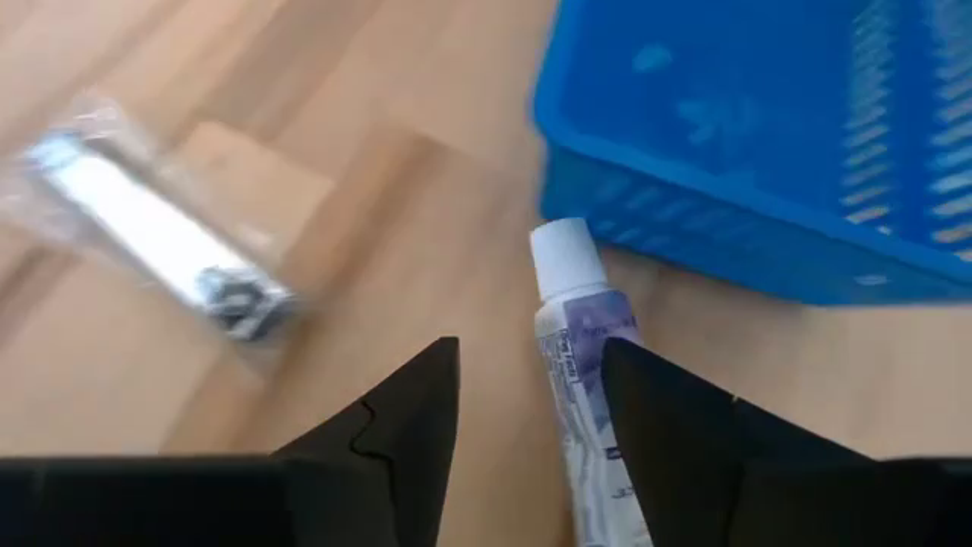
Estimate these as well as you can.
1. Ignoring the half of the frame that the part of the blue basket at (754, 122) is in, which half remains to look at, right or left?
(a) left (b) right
a
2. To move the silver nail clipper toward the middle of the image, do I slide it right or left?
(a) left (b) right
b
